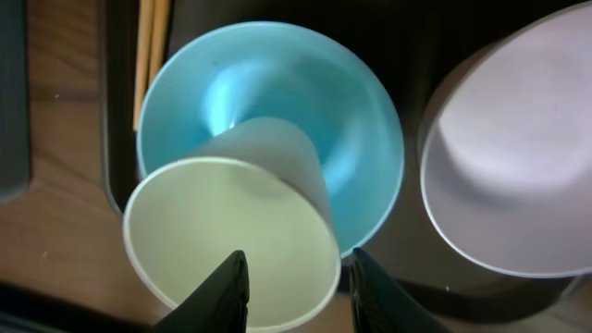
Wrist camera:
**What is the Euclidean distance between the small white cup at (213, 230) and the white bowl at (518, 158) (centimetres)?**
About 17.2 cm

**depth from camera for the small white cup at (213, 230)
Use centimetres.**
About 13.9 cm

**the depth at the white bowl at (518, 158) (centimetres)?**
About 17.0 cm

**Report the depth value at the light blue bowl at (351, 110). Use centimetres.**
About 16.1 cm

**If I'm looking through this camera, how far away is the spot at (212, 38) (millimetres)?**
About 122 mm

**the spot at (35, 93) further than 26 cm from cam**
No

